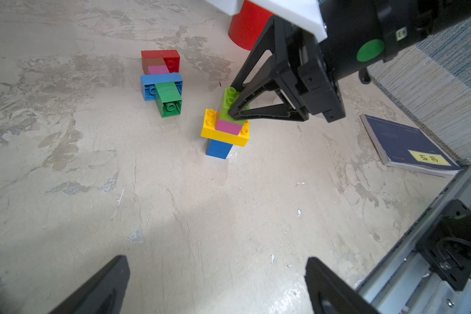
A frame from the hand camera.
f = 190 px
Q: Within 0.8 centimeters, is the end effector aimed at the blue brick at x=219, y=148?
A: No.
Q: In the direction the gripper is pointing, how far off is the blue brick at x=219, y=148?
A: Roughly 18.3 centimeters.
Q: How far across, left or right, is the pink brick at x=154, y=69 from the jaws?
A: Left: 10.4 centimeters.
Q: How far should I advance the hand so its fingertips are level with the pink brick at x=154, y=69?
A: Roughly 26.6 centimeters.
